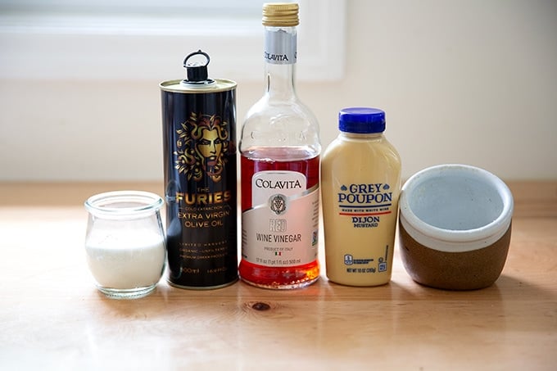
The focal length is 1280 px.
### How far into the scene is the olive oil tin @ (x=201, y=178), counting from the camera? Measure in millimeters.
roughly 1077 millimeters

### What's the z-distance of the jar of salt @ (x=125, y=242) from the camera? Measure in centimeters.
roughly 107.5 centimeters

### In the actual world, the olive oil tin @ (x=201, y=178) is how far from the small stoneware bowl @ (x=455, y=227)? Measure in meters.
roughly 0.236 meters

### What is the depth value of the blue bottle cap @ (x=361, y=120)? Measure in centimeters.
roughly 108.2 centimeters

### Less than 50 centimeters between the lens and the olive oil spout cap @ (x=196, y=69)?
no

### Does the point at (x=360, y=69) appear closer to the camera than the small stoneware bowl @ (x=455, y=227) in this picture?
no

